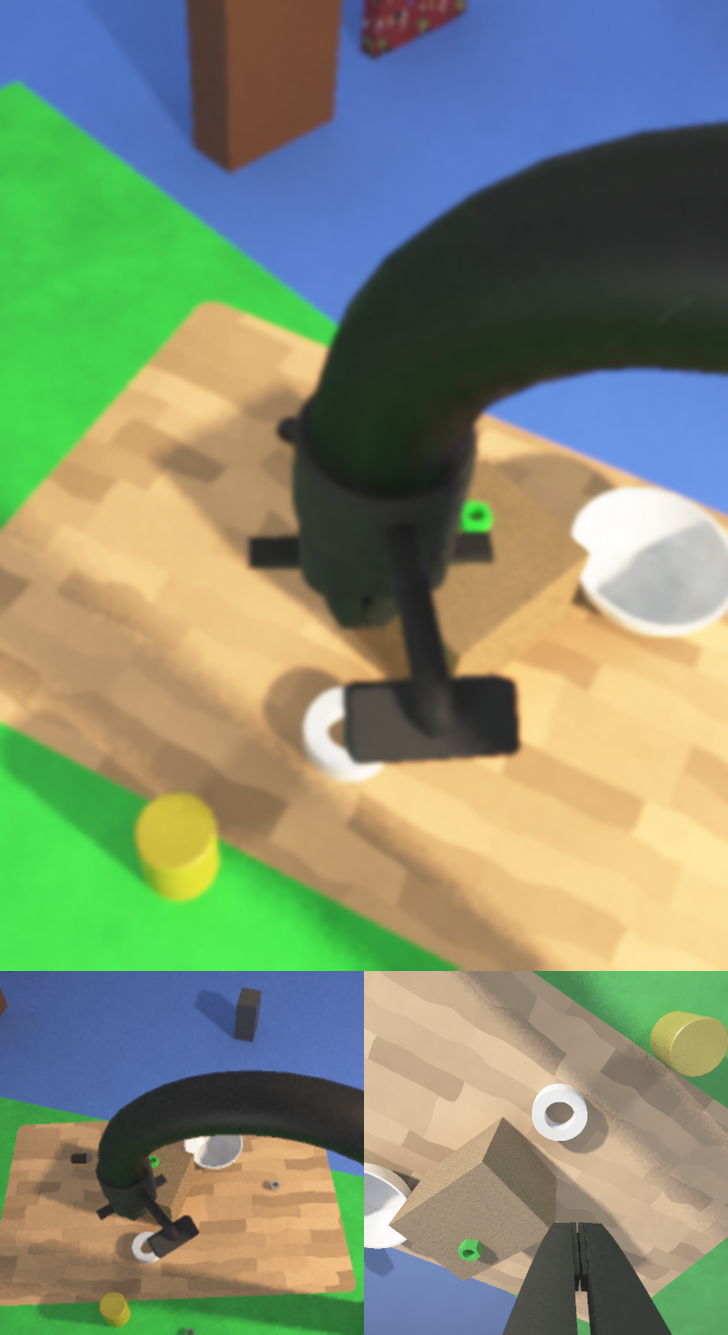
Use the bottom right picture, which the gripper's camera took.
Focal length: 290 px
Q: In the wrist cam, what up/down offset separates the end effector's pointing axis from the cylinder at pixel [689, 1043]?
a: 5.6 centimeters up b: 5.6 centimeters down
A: a
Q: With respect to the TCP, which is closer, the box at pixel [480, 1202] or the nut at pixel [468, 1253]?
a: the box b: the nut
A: a
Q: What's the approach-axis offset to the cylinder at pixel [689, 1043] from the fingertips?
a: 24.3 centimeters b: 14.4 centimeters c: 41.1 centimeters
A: b
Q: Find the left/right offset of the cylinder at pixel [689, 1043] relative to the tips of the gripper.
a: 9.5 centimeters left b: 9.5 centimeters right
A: b
